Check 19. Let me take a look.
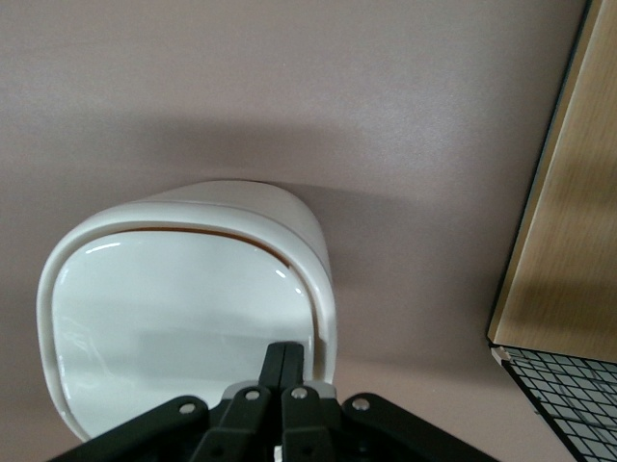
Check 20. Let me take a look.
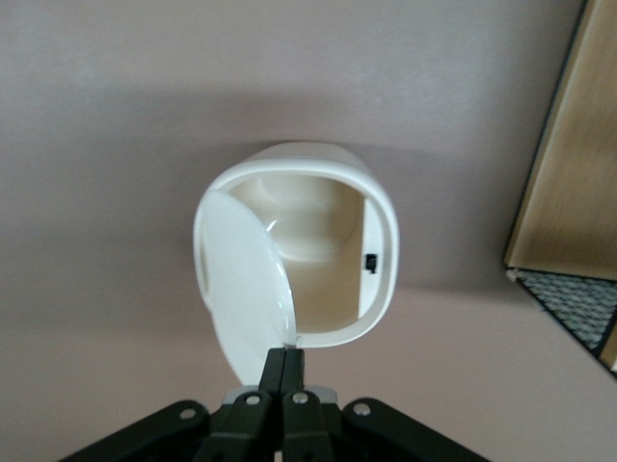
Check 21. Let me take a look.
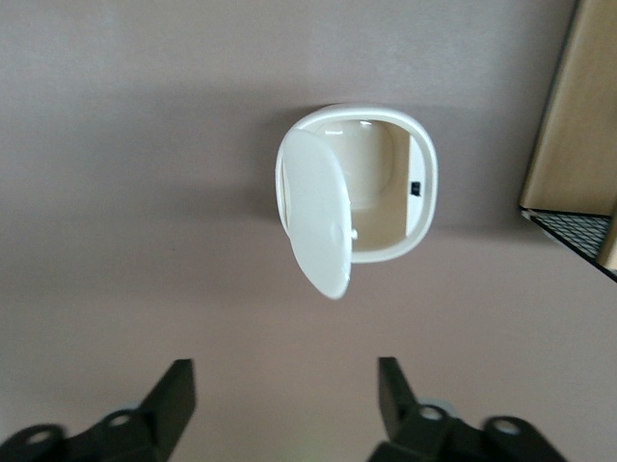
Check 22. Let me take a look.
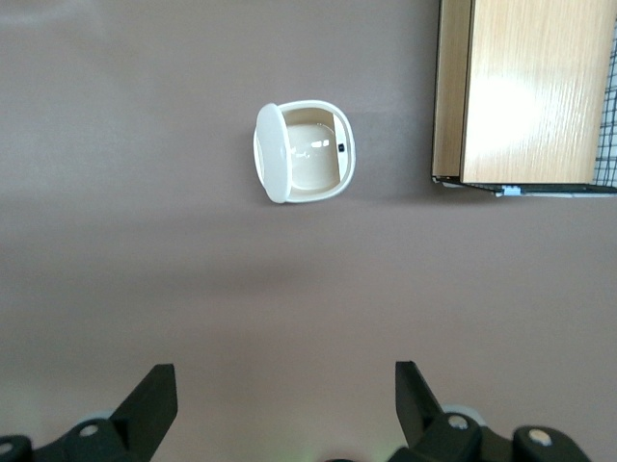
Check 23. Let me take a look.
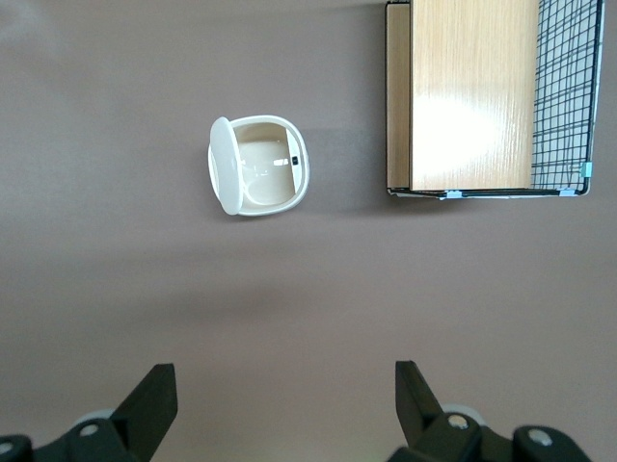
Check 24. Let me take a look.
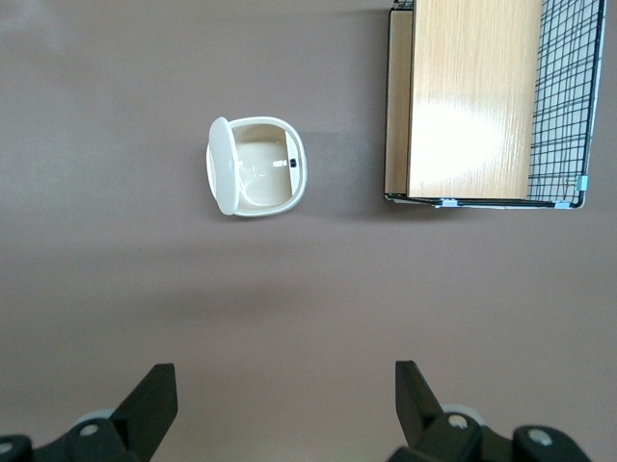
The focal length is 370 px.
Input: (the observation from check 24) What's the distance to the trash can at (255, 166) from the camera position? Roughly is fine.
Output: It's roughly 618 millimetres from the lens.
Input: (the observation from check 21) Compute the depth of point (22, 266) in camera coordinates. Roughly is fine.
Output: Roughly 523 millimetres from the viewpoint.
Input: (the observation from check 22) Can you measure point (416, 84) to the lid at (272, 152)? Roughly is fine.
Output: 284 millimetres
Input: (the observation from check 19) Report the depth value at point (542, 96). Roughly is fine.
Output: 250 millimetres, roughly.
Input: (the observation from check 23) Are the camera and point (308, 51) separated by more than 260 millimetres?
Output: Yep.
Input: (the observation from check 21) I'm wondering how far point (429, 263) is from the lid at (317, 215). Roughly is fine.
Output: It's about 266 millimetres.
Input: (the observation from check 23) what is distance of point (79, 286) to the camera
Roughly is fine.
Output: Depth: 649 millimetres.
